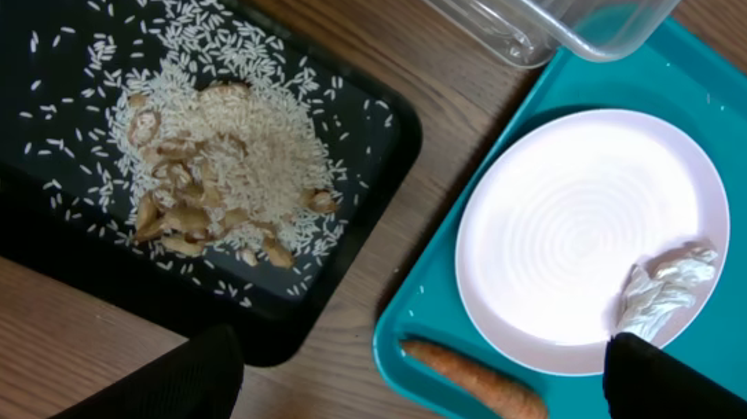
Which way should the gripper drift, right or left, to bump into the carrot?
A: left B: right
B
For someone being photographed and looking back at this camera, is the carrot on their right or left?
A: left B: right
A
